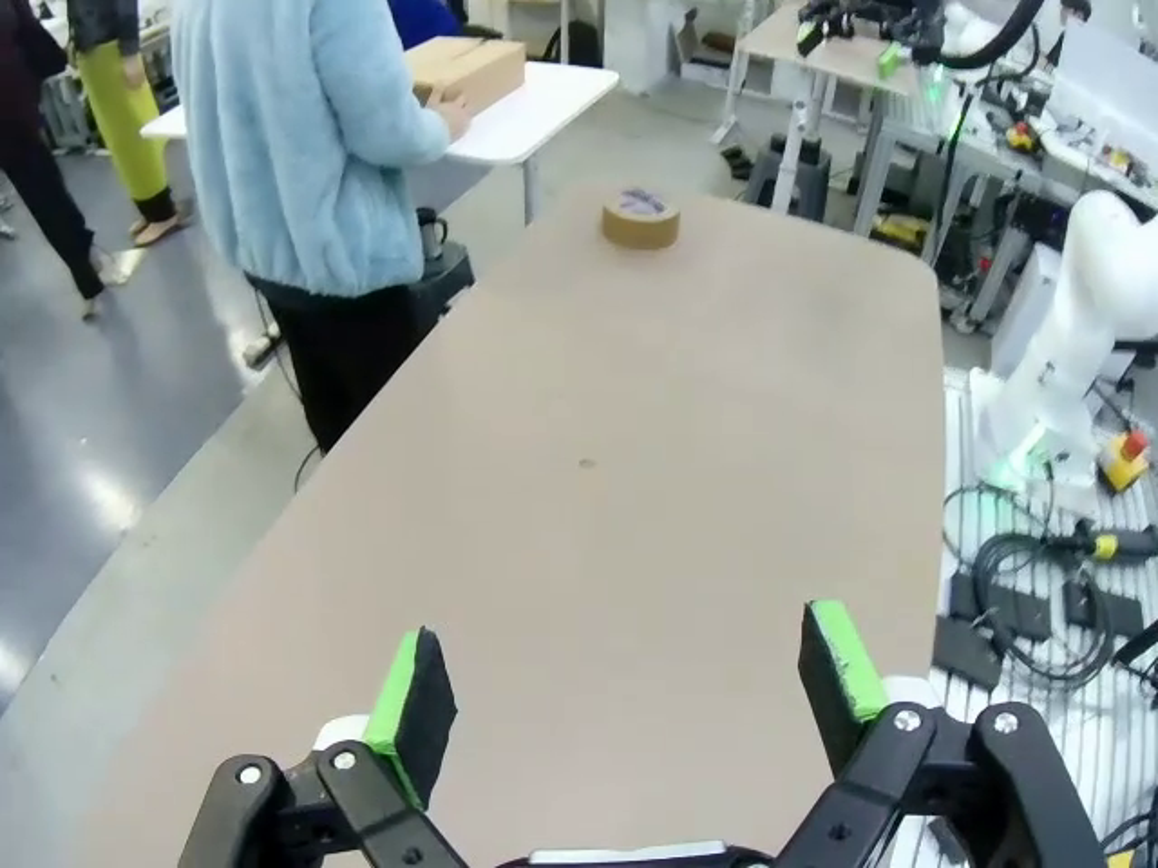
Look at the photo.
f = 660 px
Question: For a 15 centimeters opening, is the tape roll narrow enough? Reply YES or NO.
Answer: YES.

Question: Looking at this photo, what's the depth of the box, in cm? Answer in a sentence.
Answer: I'd estimate 119.6 centimeters.

